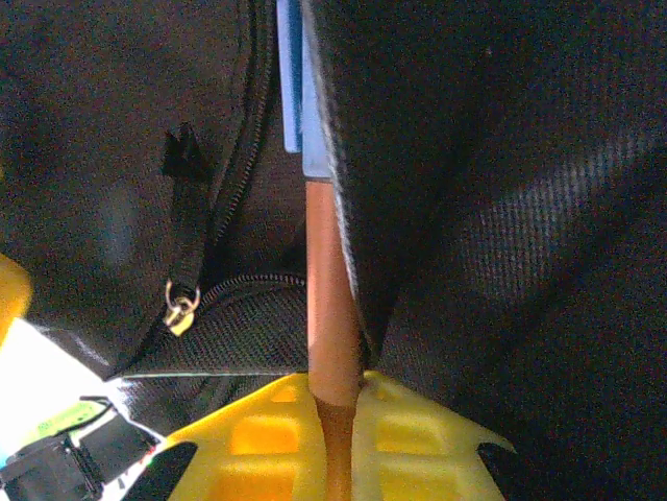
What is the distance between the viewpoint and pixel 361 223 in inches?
2.57

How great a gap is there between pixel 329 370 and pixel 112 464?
1.649ft

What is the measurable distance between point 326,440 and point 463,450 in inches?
1.10

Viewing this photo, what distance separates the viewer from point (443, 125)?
0.231 ft

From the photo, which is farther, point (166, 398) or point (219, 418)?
point (166, 398)

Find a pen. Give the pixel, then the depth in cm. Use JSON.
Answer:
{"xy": [331, 293], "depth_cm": 7.2}

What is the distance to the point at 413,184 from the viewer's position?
0.071 meters

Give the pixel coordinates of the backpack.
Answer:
(500, 210)

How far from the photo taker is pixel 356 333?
77 mm

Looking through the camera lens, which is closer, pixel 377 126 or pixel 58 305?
pixel 377 126

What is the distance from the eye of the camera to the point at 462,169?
0.262 ft

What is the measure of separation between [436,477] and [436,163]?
5.1 cm

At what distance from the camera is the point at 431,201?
80 millimetres

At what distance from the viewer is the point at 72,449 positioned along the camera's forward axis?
441mm

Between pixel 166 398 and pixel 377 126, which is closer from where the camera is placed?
pixel 377 126

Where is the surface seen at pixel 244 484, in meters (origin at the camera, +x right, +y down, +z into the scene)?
(-0.013, 0.035, 0.060)

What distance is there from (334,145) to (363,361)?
45mm

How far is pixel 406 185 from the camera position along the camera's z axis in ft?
0.230

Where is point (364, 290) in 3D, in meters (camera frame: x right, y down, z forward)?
(0.006, 0.007, 0.072)
